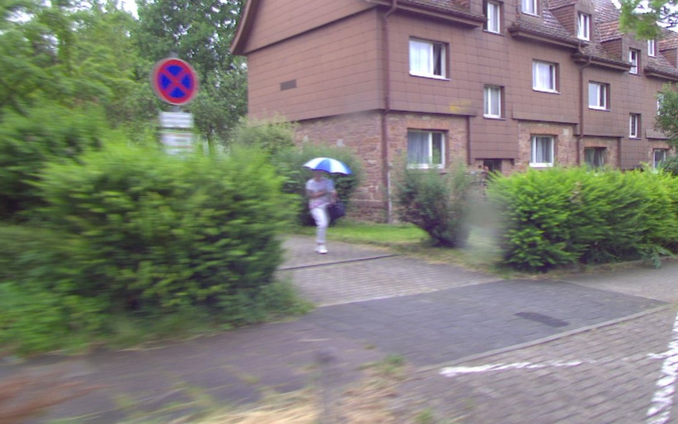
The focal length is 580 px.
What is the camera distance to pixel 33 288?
5484mm

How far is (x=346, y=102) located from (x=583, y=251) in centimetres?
920

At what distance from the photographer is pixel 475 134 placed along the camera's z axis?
1851cm

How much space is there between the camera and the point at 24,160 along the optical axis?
7.12 m

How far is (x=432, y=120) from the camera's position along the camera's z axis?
17.6 m

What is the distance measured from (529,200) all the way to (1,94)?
11.6 metres

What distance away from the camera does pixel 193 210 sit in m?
5.73

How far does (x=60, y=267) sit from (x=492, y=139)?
15.3m

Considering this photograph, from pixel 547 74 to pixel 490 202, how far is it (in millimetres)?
14297

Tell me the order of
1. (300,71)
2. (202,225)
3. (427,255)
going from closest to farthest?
(202,225) → (427,255) → (300,71)

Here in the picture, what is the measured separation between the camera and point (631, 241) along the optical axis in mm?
10416

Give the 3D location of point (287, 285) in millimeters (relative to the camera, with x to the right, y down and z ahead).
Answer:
(-664, 929, 7841)

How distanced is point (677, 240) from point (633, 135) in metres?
14.3

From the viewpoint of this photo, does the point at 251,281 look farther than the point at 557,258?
No

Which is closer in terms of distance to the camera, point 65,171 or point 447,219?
point 65,171

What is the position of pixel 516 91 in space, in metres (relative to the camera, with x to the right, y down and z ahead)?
(6.20, -4.06, 19.62)

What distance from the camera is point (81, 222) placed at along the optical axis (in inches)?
215

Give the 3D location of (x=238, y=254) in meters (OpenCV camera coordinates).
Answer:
(-0.96, 0.39, 5.82)

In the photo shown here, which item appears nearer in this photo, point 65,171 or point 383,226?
point 65,171

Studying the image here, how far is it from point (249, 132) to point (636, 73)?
1776 centimetres

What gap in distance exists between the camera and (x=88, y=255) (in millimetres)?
5556

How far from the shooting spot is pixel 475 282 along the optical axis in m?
8.13

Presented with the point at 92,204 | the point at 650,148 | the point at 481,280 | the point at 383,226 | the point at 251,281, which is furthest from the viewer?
the point at 650,148
